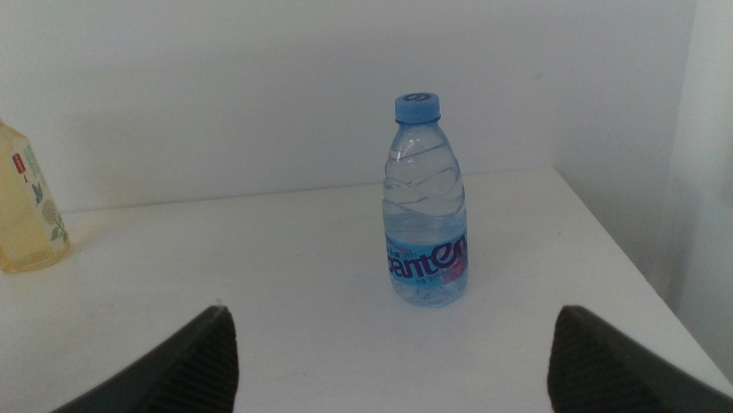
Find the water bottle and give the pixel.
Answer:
(428,207)

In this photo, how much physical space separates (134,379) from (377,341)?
0.314m

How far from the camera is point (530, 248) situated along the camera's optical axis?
47.9 centimetres

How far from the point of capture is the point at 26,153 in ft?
1.668

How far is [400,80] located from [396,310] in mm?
287

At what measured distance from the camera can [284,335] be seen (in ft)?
1.314

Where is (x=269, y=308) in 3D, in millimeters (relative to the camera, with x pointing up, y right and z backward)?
(-86, -81, -435)

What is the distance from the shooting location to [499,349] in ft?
1.206

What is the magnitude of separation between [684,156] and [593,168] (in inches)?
3.74

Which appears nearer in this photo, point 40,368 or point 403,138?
point 403,138

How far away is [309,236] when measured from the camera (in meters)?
0.541

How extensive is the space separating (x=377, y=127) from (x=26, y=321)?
0.401 meters

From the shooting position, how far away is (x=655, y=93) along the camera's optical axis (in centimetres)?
58.8

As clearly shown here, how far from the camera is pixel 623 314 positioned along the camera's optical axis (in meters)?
0.388

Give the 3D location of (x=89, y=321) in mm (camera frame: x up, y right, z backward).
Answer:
(-99, -237, -445)

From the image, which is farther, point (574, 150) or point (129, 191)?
point (129, 191)

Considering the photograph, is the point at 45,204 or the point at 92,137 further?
the point at 92,137

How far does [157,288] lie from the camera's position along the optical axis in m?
0.482
